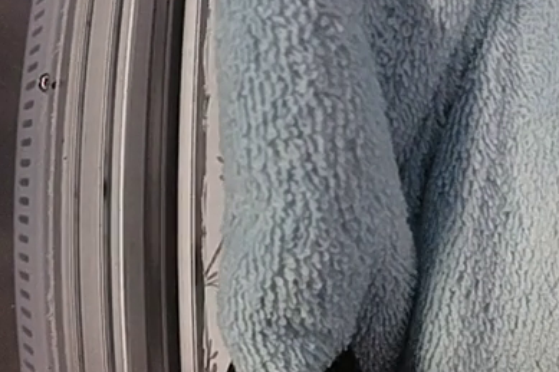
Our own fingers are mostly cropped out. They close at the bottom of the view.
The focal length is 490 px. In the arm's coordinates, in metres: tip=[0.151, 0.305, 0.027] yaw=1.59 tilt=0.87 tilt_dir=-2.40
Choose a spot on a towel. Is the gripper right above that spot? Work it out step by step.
Towel: at (483, 115)
Spot straight below the gripper: (357, 338)
Error right in the picture ~ 0.037 m
Error up in the picture ~ 0.049 m
Picture right, in the arm's axes = (cos(yaw), sin(yaw)) = (cos(1.59), sin(1.59)) = (-0.019, 1.000)
Picture up, in the arm's axes = (-sin(yaw), cos(yaw)) = (-1.000, -0.019)
Move = error right * picture right + error up * picture up = 0.037 * (-0.019, 1.000) + 0.049 * (-1.000, -0.019) = (-0.050, 0.036) m
New position = tip + move = (0.151, 0.305) + (-0.050, 0.036) = (0.101, 0.341) m
Distance to move = sqrt((-0.050)**2 + 0.036**2) = 0.062 m
Lined up (within 0.02 m)? 0.062 >= 0.02, so no
